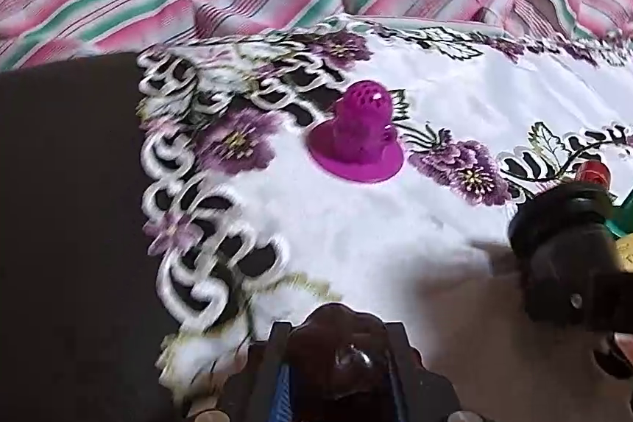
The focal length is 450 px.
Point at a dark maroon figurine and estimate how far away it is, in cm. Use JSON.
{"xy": [344, 401], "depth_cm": 10.2}
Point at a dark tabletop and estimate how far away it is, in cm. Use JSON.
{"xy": [38, 180], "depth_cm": 21.3}
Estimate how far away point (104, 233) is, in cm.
19.8
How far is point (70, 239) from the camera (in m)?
0.192
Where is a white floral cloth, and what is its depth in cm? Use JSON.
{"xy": [384, 232], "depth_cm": 22.3}
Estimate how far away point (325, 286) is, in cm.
19.5
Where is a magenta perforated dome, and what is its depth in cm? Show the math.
Location: (360, 136)
Opposite edges: (331, 108), (399, 170)
Size in pixels = √((399 - 331)² + (170 - 108)²) = 92 px
Real size ≈ 5.3 cm
Depth = focal length · real size / size in pixels = 450 · 5.3 / 92 = 25.9 cm
